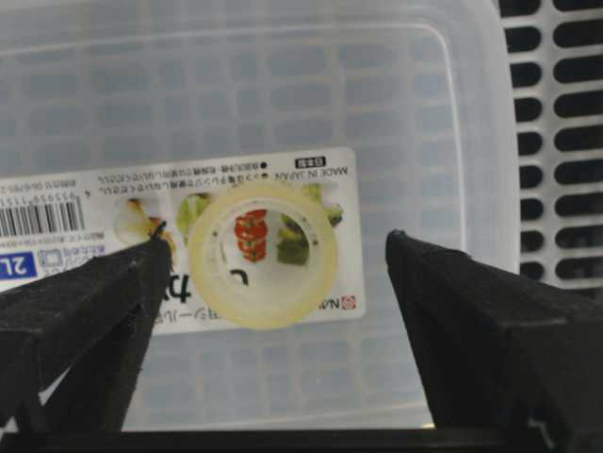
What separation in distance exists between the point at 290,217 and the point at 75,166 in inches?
2.54

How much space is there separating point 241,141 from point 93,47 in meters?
0.049

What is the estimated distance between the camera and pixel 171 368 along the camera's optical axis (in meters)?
0.189

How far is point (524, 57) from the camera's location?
24.6 centimetres

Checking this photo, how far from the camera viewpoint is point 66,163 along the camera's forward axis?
175 mm

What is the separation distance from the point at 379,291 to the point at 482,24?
0.272ft

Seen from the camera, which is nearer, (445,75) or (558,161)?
(445,75)

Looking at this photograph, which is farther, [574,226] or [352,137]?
[574,226]

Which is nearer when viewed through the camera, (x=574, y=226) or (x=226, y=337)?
(x=226, y=337)

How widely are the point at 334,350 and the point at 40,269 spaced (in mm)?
93

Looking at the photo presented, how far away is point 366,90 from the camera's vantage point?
17.3cm

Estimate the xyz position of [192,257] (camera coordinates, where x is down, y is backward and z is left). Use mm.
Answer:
(10, -178, 29)

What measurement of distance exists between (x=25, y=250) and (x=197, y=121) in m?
0.065

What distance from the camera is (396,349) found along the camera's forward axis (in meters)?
0.188

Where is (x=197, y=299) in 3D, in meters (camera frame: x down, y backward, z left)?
(0.023, -0.183, 0.028)

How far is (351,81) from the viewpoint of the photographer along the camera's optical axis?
0.565 feet

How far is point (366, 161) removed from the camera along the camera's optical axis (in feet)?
0.579

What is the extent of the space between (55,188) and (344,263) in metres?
0.088

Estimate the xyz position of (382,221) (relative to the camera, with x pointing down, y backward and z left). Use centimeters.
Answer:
(0.0, -18.0, -2.8)

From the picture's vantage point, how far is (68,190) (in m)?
0.176

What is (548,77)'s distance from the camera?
0.247 meters
